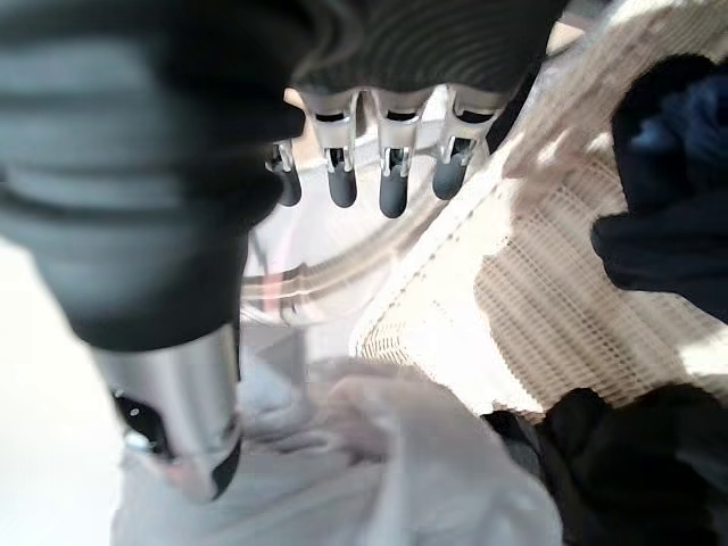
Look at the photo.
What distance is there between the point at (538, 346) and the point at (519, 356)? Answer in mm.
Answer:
20 millimeters
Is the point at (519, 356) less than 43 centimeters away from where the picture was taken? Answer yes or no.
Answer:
yes
